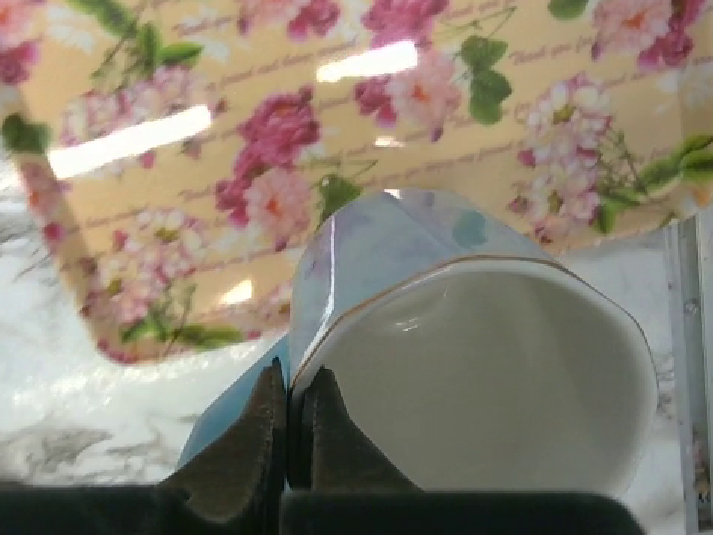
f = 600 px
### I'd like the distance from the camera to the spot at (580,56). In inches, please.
about 10.2 in

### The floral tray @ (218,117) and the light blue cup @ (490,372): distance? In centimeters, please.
about 16.0 cm

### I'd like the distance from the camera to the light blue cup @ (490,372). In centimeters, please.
about 19.6 cm

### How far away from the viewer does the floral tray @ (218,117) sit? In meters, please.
about 0.263 m

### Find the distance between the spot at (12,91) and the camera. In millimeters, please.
about 257 mm

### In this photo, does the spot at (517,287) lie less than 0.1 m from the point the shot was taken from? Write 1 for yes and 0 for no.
0

